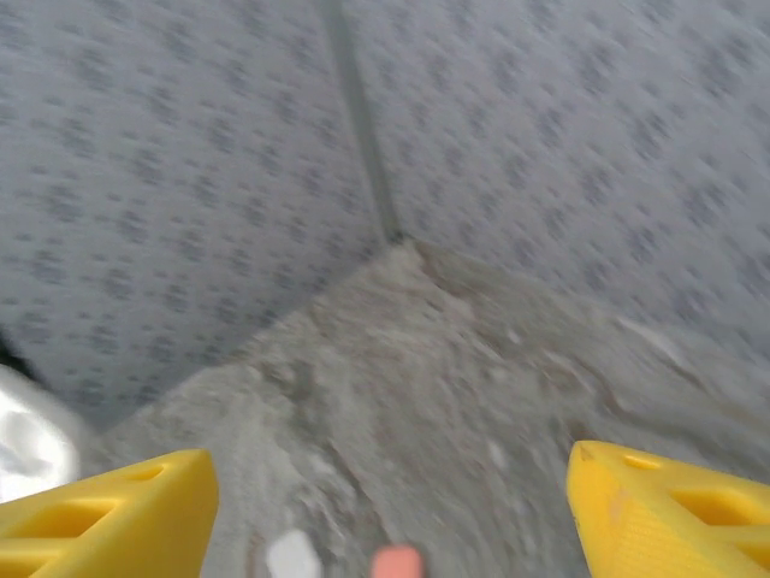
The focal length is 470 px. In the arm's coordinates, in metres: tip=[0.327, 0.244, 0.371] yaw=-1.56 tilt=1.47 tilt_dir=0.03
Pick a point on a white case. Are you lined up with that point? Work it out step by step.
White case: at (292, 556)
Where the gripper would land if lowered vertically: below the image
Error right in the image ≈ -0.166 m
Error up in the image ≈ 0.174 m
Image right, in the arm's axes = (cos(yaw), sin(yaw)) = (cos(-1.56), sin(-1.56)) = (0.011, -1.000)
Image up, in the arm's axes = (-sin(yaw), cos(yaw)) = (1.000, 0.011)
Move = error right × image right + error up × image up = -0.166 × (0.011, -1.000) + 0.174 × (1.000, 0.011) = (0.172, 0.168) m
New position = tip + move = (0.327, 0.244) + (0.172, 0.168) = (0.499, 0.412) m
Length of the move = √(0.172² + 0.168²) = 0.240 m
Lined up (within 0.02 m)? 0.240 ≥ 0.02, so no
